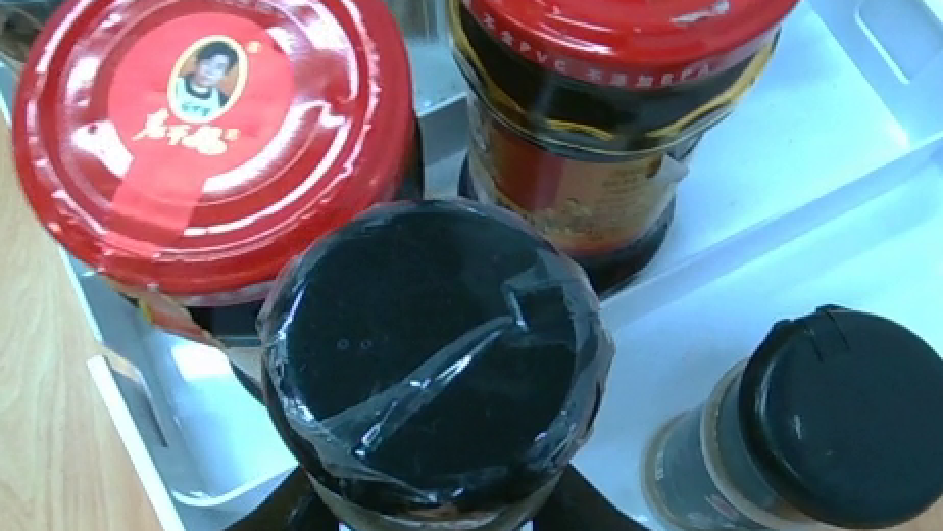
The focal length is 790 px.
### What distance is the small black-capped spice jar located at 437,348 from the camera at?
8.9 cm

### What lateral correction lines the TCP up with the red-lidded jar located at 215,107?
left by 3.5 cm

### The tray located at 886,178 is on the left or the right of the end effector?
right

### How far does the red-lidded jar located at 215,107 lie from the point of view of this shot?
12.5 cm

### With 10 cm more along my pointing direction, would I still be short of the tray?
yes

